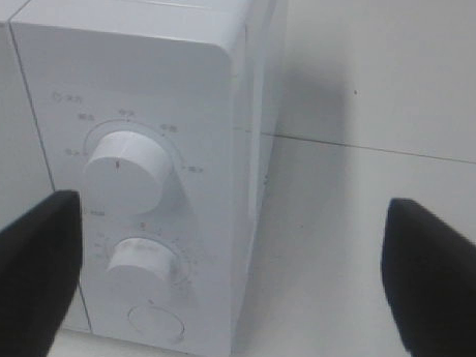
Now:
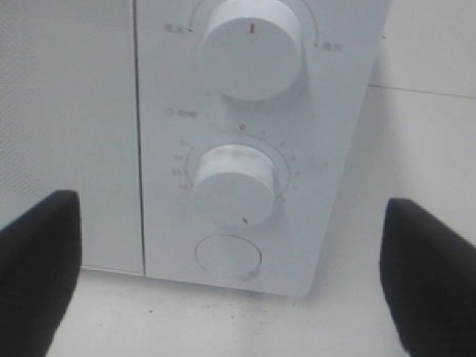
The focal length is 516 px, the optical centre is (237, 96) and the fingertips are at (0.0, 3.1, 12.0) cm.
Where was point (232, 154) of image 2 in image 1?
[134, 248]
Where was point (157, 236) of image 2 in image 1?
[95, 304]
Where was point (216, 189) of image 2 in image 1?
[121, 277]
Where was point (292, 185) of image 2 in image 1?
[194, 271]
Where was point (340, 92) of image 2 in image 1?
[213, 204]
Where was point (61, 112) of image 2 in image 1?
[5, 205]
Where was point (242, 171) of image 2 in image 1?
[139, 264]
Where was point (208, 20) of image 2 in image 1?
[95, 148]
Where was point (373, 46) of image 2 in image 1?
[227, 169]
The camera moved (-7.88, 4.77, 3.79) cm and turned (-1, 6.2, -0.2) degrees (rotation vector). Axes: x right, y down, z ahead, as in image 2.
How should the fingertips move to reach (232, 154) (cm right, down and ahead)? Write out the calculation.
Match in image 1: (134, 248)
Lens distortion: small
Corrected for the turn = (134, 248) rotated by (1, -6.2, 0.2) degrees = (75, 242)
Parallax in x = 75 - 232 = -157 px
Pixels from centre = 75 - 237 = -162 px
Depth = (focal length * move right - pixels from centre * move ahead) / parallax = (516 * (-7.88) - (-162) * 3.79) / (-157) = (-4066.08 - (-613.98)) / (-157) = -3452.1 / (-157) = 22.0 cm
Right of the camera = (x - centre x) * depth / focal length = (232 - 237) * 22.0 / 516 = -0.2 cm
Down from the camera = (y - centre y) * depth / focal length = (154 - 96) * 22.0 / 516 = 2.5 cm
Offset = (right, down, depth) - fingertips = (-0.2, 2.5, 22.0) - (0.0, 3.1, 12.0) = (-0.2, -0.6, 10.0) cm
Would the fingertips close on that exact spot? no
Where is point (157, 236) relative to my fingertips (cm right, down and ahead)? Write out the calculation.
Match in image 1: (95, 304)
Lens distortion: small
Corrected for the turn = (95, 304) rotated by (1, -6.2, 0.2) degrees = (33, 300)
Parallax in x = 33 - 157 = -124 px
Pixels from centre = 33 - 237 = -204 px
Depth = (focal length * move right - pixels from centre * move ahead) / parallax = (516 * (-7.88) - (-204) * 3.79) / (-124) = (-4066.08 - (-773.16)) / (-124) = -3292.92 / (-124) = 26.6 cm
Right of the camera = (x - centre x) * depth / focal length = (157 - 237) * 26.6 / 516 = -4.1 cm
Down from the camera = (y - centre y) * depth / focal length = (236 - 96) * 26.6 / 516 = 7.2 cm
Offset = (right, down, depth) - fingertips = (-4.1, 7.2, 26.6) - (0.0, 3.1, 12.0) = (-4.1, 4.1, 14.6) cm
Would the fingertips close on that exact spot? no
